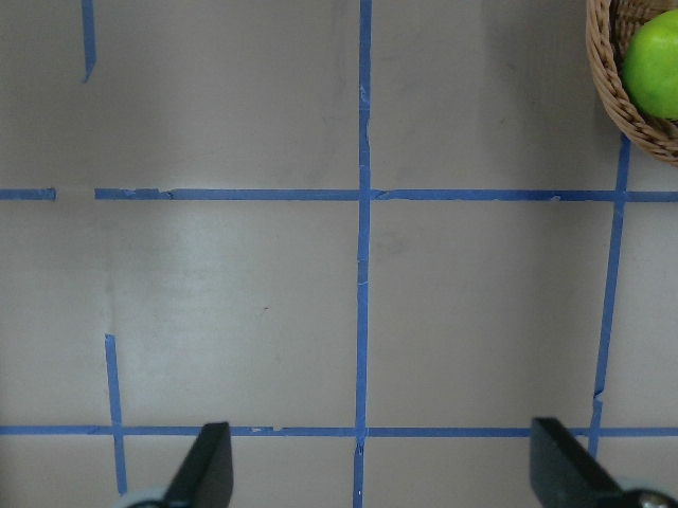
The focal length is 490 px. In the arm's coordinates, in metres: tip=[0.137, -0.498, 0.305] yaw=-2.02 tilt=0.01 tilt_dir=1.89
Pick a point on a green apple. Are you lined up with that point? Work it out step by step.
Green apple: at (650, 62)
Going straight down, the gripper lands at: (357, 276)
Gap right in the image ≈ 0.218 m
Gap up in the image ≈ 0.169 m
Image right, in the arm's axes = (cos(yaw), sin(yaw)) = (cos(-2.02), sin(-2.02)) = (-0.434, -0.901)
Image up, in the arm's axes = (-sin(yaw), cos(yaw)) = (0.901, -0.434)
Move = gap right · image right + gap up · image up = 0.218 · (-0.434, -0.901) + 0.169 · (0.901, -0.434) = (0.058, -0.270) m
Target = tip + move = (0.137, -0.498) + (0.058, -0.270) = (0.195, -0.768) m
Distance to move = √(0.058² + (-0.270)²) = 0.276 m
Lined up (within 0.02 m)? 0.276 ≥ 0.02, so no
